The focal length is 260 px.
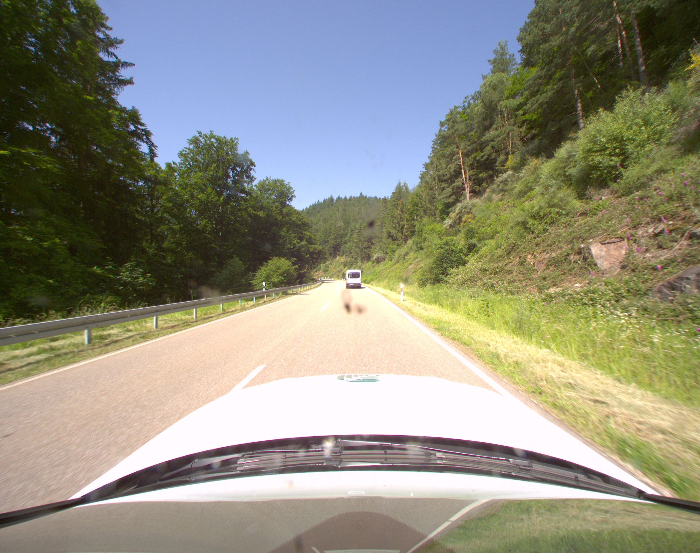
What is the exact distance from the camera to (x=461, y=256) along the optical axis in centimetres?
1979

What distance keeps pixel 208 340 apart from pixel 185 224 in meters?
38.4

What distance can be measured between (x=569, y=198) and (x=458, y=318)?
10.2 m

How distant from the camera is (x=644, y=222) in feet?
30.6

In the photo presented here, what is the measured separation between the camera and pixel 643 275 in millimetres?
7568

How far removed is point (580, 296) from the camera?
810cm

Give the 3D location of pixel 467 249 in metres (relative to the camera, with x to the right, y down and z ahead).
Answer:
(9.58, -2.14, 22.28)

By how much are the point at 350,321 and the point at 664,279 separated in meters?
8.63

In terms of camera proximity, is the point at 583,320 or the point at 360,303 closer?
the point at 583,320

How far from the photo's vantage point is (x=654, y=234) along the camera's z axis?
346 inches

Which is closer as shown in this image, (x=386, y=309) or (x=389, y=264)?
(x=386, y=309)

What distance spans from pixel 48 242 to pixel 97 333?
735cm

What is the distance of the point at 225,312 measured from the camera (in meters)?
11.9

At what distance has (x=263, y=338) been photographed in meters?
6.73

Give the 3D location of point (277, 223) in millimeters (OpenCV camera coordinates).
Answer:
(-19283, -12558, 65185)

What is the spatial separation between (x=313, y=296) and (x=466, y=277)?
11.4m

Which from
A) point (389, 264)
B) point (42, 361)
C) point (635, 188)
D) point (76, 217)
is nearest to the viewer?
point (42, 361)

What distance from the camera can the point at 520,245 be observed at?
15.1 meters

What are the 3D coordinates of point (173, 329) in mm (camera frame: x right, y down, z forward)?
(-5616, 1654, 8097)

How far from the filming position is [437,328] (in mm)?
7590

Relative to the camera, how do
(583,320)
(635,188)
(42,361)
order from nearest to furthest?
1. (42,361)
2. (583,320)
3. (635,188)

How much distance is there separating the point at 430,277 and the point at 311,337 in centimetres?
1733

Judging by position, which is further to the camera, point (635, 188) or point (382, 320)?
point (635, 188)
